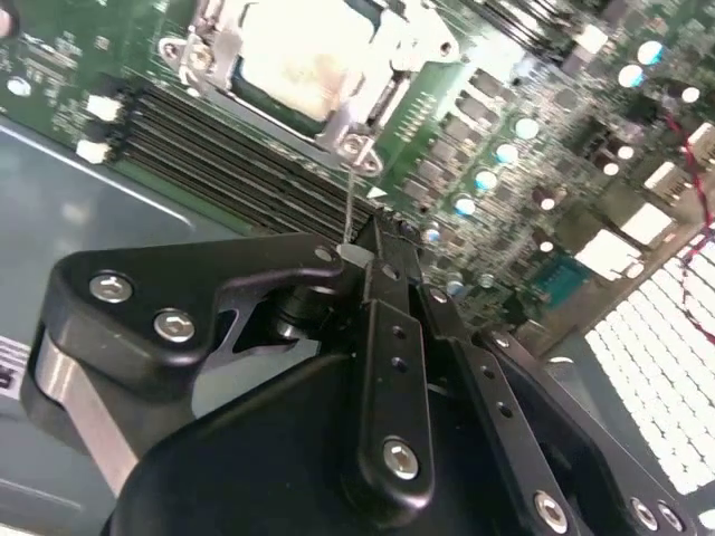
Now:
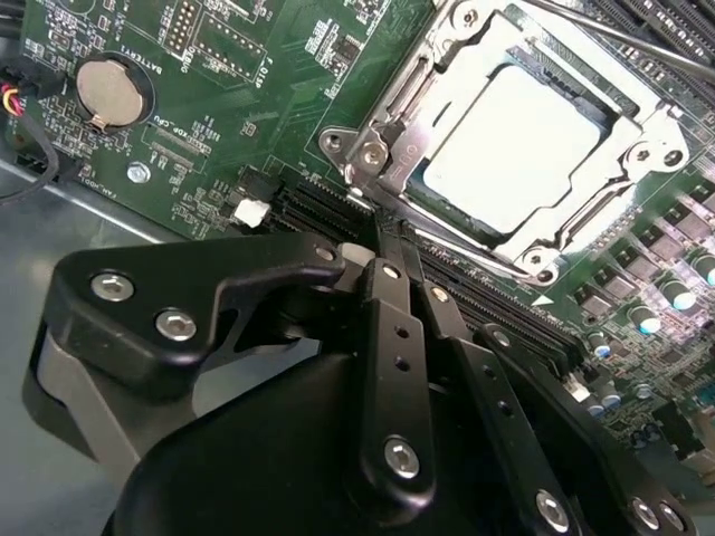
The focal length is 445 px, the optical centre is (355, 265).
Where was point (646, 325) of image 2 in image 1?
[460, 205]
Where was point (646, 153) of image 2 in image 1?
[418, 44]
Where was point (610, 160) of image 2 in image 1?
[389, 50]
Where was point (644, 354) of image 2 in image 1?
[478, 243]
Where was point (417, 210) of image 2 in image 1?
[245, 106]
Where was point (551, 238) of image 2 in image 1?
[362, 127]
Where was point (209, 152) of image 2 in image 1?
[75, 66]
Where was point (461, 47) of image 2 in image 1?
out of view
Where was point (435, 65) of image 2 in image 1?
out of view
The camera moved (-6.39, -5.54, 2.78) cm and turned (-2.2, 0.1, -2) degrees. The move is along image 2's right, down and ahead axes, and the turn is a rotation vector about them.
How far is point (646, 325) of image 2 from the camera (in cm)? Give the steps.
Match in image 1: (460, 205)
Lens distortion: small
With the camera's turn undone = (460, 205) rotated by (2.2, -0.1, 2) degrees = (462, 191)
Disparity in x = 462 − 646 = -184 px
Pixels from centre = 462 − 355 = 107 px
Depth = (focal length × move right − pixels from centre × move ahead) ÷ disparity = (445 × (-6.39) − 107 × 2.78) ÷ (-184) = (-2843.55 − 297.46) ÷ (-184) = -3141.01 ÷ (-184) = 17.1 cm
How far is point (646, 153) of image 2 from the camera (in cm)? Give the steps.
Match in image 1: (418, 44)
Lens distortion: small
With the camera's turn undone = (418, 44) rotated by (2.2, -0.1, 2) degrees = (427, 25)
Disparity in x = 427 − 646 = -219 px
Pixels from centre = 427 − 355 = 72 px
Depth = (focal length × move right − pixels from centre × move ahead) ÷ disparity = (445 × (-6.39) − 72 × 2.78) ÷ (-219) = (-2843.55 − 200.16) ÷ (-219) = -3043.71 ÷ (-219) = 13.9 cm
